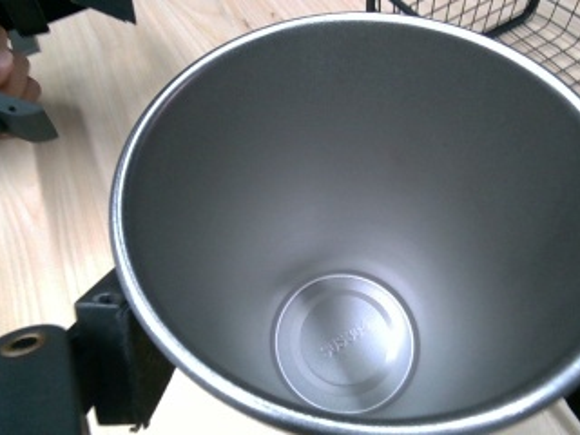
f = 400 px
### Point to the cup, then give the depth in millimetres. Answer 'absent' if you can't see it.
(381, 209), 111 mm

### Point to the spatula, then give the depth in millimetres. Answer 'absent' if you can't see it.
absent

